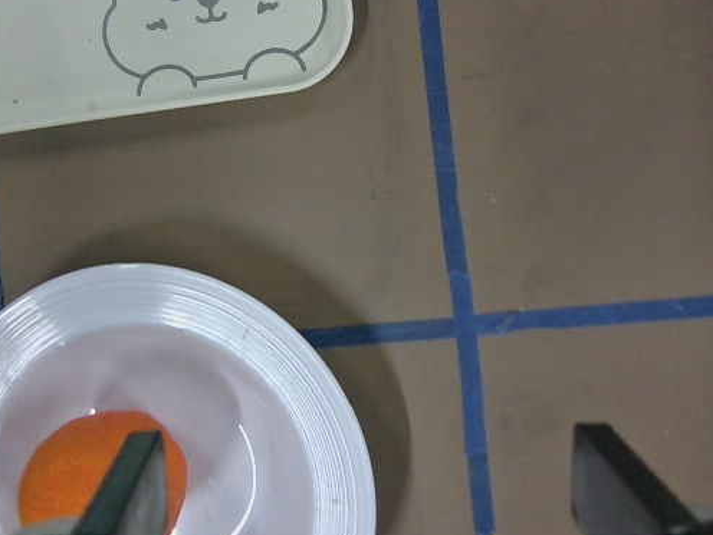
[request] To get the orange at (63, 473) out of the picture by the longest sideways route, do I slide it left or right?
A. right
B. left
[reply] A
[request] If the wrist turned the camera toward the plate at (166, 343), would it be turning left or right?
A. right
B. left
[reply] B
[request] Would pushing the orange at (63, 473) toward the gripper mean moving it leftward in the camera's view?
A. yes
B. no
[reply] B
